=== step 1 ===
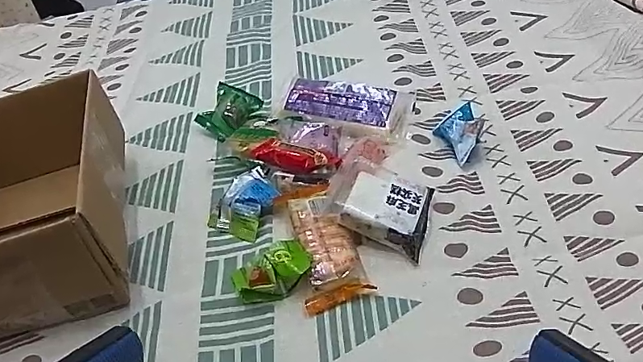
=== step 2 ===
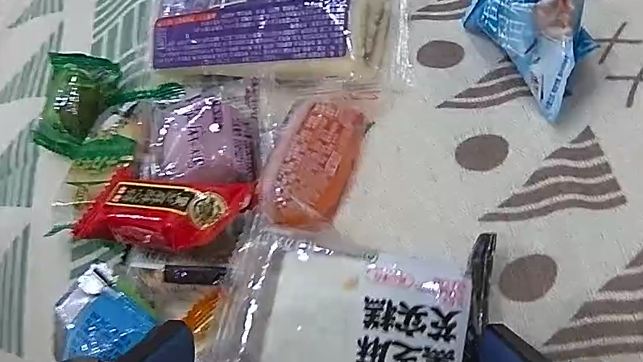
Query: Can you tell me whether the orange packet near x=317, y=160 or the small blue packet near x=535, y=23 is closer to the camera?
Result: the small blue packet
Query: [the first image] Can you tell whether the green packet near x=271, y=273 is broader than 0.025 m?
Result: yes
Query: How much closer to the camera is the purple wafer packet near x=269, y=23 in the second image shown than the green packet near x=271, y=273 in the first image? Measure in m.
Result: 0.176 m
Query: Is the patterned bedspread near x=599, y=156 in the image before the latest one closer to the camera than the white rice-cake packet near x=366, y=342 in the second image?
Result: no
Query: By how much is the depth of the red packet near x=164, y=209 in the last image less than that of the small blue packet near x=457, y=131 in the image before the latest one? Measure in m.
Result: 0.305 m
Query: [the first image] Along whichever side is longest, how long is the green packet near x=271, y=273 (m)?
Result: 0.058 m
